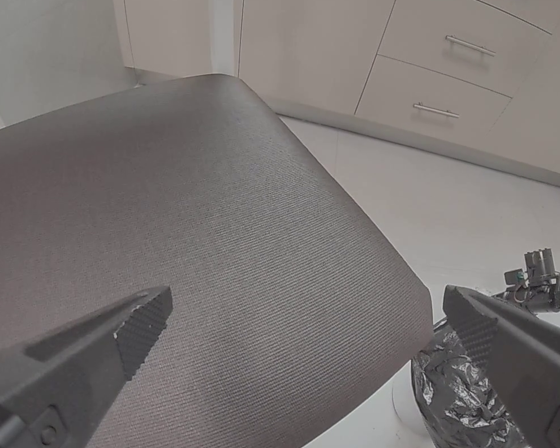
depth excess of the spot at pixel (327, 51) over the spot at pixel (154, 271) ... 0.489 m
depth excess of the spot at pixel (165, 48) over the spot at pixel (172, 0) ... 0.136 m
depth excess of the spot at pixel (358, 173) over the spot at pixel (393, 18) ... 0.318 m
the spot at pixel (446, 17) distance from lens ... 0.524 m
Euclidean the spot at pixel (327, 51)–the spot at pixel (172, 0) ... 0.460 m
